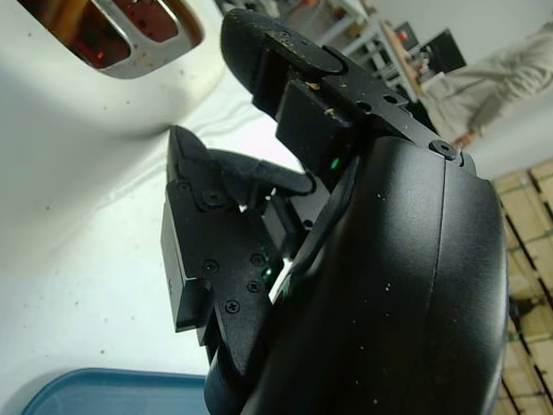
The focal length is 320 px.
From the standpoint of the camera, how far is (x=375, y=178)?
0.067 m

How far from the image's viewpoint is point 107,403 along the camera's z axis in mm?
200

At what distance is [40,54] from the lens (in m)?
0.091

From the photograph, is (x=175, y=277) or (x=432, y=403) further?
(x=175, y=277)

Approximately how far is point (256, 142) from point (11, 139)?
1.225ft

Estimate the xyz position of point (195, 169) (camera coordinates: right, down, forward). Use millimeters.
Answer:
(-24, -11, 95)

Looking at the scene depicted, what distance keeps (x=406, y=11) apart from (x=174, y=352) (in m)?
3.929

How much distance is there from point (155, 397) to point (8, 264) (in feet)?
0.420

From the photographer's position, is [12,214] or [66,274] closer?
[12,214]

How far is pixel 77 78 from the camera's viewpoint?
97 mm

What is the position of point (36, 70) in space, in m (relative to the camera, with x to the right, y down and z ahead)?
(-0.067, -0.039, 0.090)

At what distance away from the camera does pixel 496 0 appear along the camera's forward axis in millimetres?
2859

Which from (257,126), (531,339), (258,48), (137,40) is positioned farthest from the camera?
(531,339)

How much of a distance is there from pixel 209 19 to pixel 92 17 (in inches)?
2.58

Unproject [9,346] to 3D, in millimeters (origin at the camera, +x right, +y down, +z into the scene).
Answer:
(-152, 79, 179)

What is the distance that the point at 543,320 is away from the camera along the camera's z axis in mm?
2407

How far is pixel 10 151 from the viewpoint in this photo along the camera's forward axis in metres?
0.105

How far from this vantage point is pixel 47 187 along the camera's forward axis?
0.401 ft

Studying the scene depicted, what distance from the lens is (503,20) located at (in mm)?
2828

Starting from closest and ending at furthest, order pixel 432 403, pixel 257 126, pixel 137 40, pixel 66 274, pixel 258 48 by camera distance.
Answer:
pixel 432 403 → pixel 258 48 → pixel 137 40 → pixel 66 274 → pixel 257 126

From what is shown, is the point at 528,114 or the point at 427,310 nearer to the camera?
the point at 427,310

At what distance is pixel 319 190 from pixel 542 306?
3158mm
